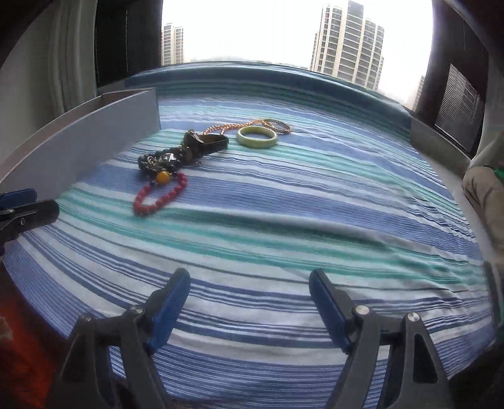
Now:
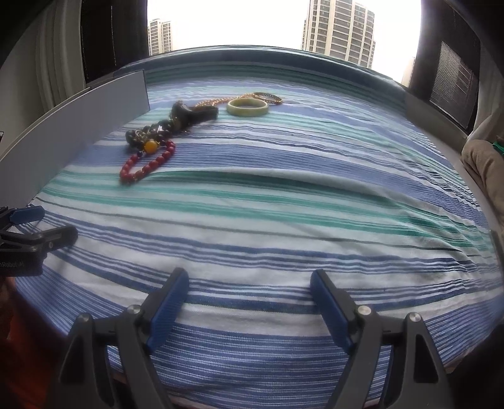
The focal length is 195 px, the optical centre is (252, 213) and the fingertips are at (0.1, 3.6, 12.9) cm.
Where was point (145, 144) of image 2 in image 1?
[157, 174]
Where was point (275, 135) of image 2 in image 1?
[282, 173]
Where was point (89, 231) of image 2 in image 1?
[106, 260]
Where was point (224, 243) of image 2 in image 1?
[231, 285]
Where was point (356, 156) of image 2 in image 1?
[357, 196]
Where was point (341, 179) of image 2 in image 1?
[341, 225]
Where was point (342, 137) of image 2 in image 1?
[345, 174]
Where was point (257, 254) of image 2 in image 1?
[260, 297]
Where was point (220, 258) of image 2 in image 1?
[228, 298]
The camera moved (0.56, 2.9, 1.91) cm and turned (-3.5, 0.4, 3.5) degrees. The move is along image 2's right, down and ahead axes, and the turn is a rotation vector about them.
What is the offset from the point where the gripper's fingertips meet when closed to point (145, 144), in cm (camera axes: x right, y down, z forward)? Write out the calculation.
Match in image 1: (157, 174)
Lens distortion: too large to triangulate
Estimated depth ~ 20.8 cm
Right of the camera ~ -13.6 cm
Down from the camera ~ -8.8 cm
Offset = (right, down, depth) - fingertips = (-13.6, -8.8, 20.8) - (0.1, 3.6, 12.9) = (-13.7, -12.4, 7.9) cm
Between the fingers? no
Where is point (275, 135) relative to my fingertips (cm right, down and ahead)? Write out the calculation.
Match in image 1: (282, 173)
Lens distortion: too large to triangulate
Estimated depth ~ 24.7 cm
Right of the camera ~ 3.2 cm
Down from the camera ~ -10.6 cm
Offset = (right, down, depth) - fingertips = (3.2, -10.6, 24.7) - (0.1, 3.6, 12.9) = (3.1, -14.2, 11.8) cm
Between the fingers? no
